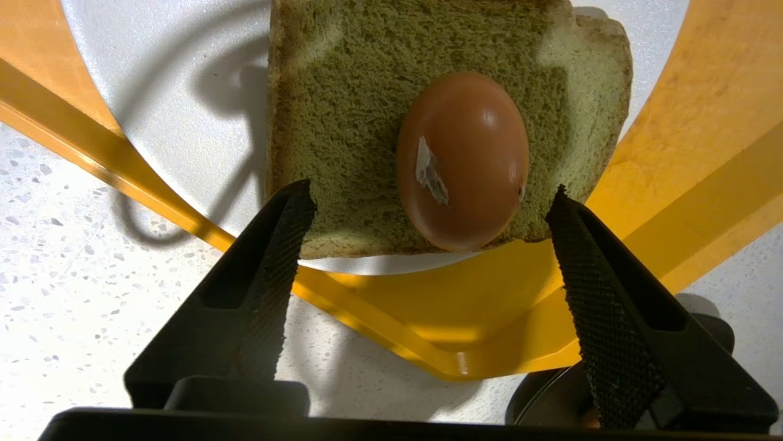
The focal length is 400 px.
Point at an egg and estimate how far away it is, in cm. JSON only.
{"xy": [462, 160], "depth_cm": 10.7}
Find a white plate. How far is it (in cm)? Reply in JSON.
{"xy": [153, 92], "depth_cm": 12.1}
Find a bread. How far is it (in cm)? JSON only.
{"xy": [342, 110], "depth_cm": 12.8}
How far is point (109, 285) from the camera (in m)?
0.173
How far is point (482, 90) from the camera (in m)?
0.110
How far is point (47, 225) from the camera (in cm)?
15.2
